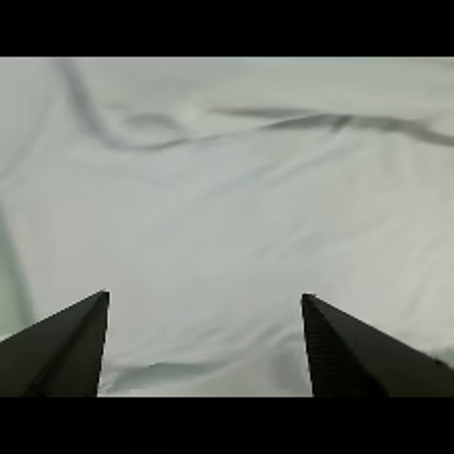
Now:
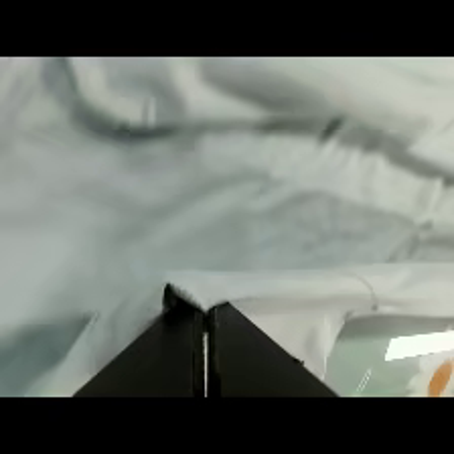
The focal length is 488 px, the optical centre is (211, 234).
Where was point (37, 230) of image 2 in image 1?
[86, 203]
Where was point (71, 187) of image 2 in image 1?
[112, 171]
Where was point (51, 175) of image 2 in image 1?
[96, 163]
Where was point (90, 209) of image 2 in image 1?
[128, 186]
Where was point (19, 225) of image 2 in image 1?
[72, 201]
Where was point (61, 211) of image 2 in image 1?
[105, 189]
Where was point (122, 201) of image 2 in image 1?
[154, 178]
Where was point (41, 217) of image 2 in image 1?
[89, 194]
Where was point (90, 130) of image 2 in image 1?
[126, 126]
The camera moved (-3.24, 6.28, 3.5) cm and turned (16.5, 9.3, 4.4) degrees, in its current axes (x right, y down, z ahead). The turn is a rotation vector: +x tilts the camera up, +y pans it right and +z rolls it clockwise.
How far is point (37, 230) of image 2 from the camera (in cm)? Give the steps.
In image 1: (86, 203)
Lens distortion: small
Without the rotation = (86, 203) rotated by (-16.5, -9.3, -4.4) degrees = (-5, 362)
Parallax in y = 362 - 230 = 132 px
Pixels from centre = 362 - 234 = 128 px
Depth = (focal length * move down - pixels from centre * move ahead) / parallax = (488 * 6.28 - 128 * 3.5) / 132 = (3064.64 - 448) / 132 = 2616.64 / 132 = 19.8 cm
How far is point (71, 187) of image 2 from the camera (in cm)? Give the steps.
In image 1: (112, 171)
Lens distortion: small
Without the rotation = (112, 171) rotated by (-16.5, -9.3, -4.4) degrees = (25, 325)
Parallax in y = 325 - 187 = 138 px
Pixels from centre = 325 - 234 = 91 px
Depth = (focal length * move down - pixels from centre * move ahead) / parallax = (488 * 6.28 - 91 * 3.5) / 138 = (3064.64 - 318.5) / 138 = 2746.14 / 138 = 19.9 cm
